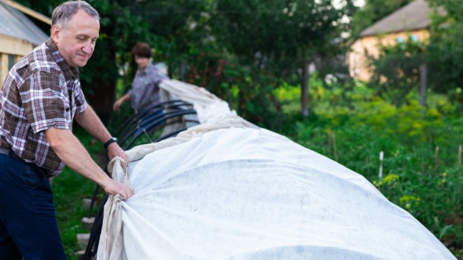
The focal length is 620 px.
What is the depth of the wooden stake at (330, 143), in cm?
794.1
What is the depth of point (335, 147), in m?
6.95
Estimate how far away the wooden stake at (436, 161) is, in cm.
615.6
